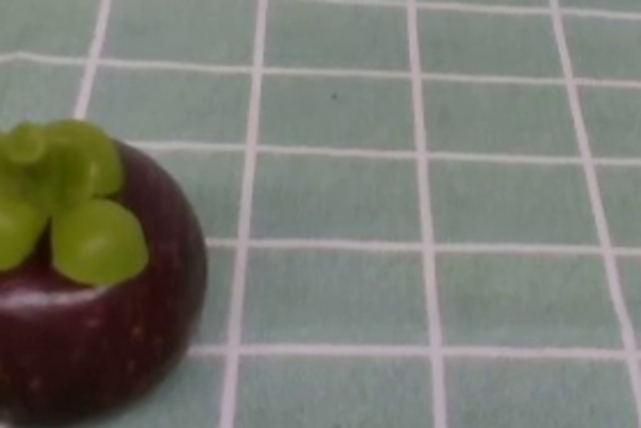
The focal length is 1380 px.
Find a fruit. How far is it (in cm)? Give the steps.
Position in the image: (49, 262)
Edge pixels: (46, 127), (46, 426)
Span in the image = 426 - 127 = 299 px
Physical span ~ 6.3 cm
Depth = focal length * physical span / span in the image = 1380 * 6.3 / 299 = 29.1 cm
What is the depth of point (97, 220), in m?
0.278
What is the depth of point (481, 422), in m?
0.327
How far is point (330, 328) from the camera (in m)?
0.345
